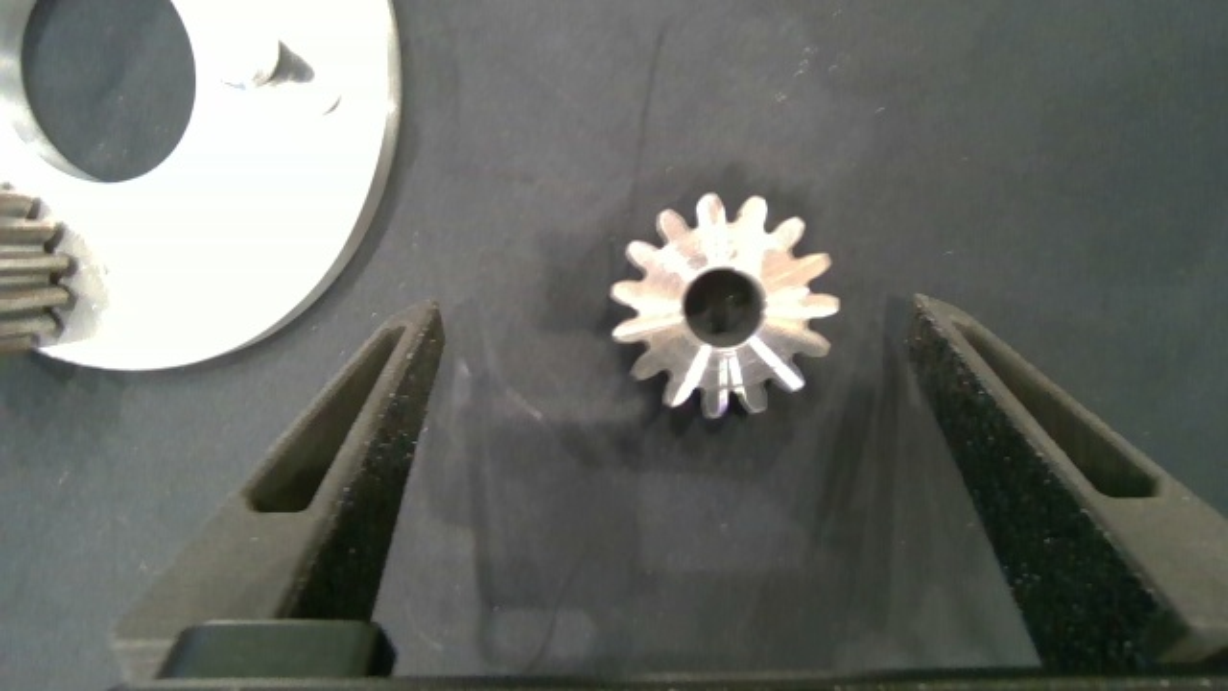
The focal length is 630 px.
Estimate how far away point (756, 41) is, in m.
0.133
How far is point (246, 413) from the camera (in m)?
0.159
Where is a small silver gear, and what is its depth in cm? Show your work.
Location: (726, 306)
Opposite edges: (636, 309), (838, 300)
Span in pixels = √((838 − 636)² + (309 − 300)²) = 202 px
Physical span ≈ 3.8 cm
Depth = focal length × physical span ÷ span in pixels = 630 × 3.8 ÷ 202 = 11.9 cm
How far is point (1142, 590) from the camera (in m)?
0.067
